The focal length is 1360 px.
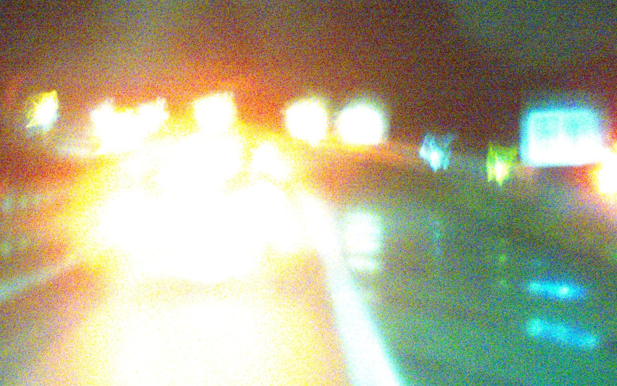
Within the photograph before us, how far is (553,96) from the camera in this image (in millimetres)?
32583

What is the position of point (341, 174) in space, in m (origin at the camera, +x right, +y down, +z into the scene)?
(1.53, -0.85, 62.73)

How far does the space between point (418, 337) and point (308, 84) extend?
198 ft

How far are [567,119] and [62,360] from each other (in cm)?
2391

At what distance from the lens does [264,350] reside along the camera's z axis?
433 inches

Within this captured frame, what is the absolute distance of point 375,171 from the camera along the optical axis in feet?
206

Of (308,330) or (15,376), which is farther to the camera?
(308,330)

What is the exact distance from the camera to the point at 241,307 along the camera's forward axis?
14091 millimetres

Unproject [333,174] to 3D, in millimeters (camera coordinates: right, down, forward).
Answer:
(1135, -853, 62673)

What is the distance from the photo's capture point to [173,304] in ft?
47.4

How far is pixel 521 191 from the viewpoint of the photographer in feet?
109

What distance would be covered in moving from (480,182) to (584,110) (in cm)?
300

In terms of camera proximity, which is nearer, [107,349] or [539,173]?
[107,349]

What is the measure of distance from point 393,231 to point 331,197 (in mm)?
9711

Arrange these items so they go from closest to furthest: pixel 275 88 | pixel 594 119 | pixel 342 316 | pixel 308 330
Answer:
pixel 308 330
pixel 342 316
pixel 594 119
pixel 275 88

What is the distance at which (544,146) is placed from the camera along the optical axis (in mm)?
32676

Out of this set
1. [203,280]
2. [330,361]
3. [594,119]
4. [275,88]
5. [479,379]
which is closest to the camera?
[479,379]

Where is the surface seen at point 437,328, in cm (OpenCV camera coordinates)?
(115, 120, 1221)

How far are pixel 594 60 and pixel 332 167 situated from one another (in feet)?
101

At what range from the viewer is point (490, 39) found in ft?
108

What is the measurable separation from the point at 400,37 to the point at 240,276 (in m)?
55.6

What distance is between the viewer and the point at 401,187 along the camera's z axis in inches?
2462

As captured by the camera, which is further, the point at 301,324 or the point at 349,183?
the point at 349,183
